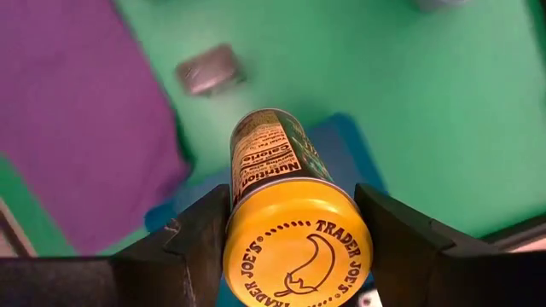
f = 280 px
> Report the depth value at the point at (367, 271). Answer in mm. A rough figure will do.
87 mm
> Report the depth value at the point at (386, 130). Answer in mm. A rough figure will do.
345 mm
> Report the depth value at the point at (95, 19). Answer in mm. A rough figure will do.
325 mm
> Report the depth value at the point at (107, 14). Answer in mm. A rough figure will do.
324 mm
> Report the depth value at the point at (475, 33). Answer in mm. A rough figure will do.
323 mm
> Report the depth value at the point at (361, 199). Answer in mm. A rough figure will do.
101 mm
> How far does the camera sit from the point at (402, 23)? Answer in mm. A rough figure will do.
323 mm
